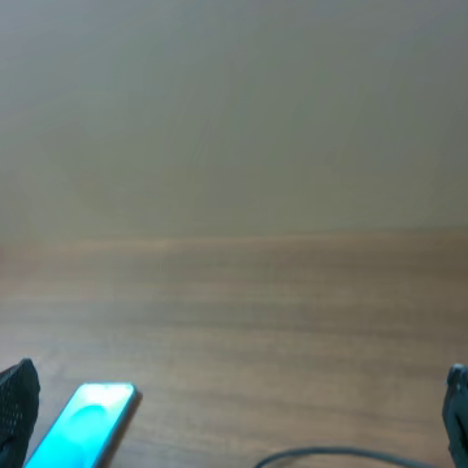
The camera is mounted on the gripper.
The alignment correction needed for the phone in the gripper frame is 15 centimeters to the left and 25 centimeters down.
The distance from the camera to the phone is 37 centimeters.
